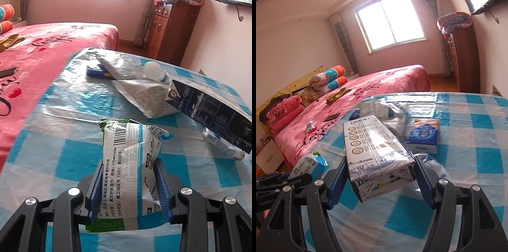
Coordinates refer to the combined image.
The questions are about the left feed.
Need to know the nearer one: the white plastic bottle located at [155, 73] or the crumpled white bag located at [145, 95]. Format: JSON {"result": "crumpled white bag"}
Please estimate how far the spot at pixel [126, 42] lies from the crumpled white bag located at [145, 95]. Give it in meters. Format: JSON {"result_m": 2.594}
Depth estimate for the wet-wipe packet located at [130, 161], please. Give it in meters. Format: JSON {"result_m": 0.100}
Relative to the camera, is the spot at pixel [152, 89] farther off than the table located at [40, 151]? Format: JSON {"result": true}
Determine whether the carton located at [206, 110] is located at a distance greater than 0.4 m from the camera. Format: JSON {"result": false}
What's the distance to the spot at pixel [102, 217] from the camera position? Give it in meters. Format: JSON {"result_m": 0.089}
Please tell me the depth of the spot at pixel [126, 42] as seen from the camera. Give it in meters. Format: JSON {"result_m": 2.379}
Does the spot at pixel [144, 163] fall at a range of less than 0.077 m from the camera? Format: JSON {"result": false}
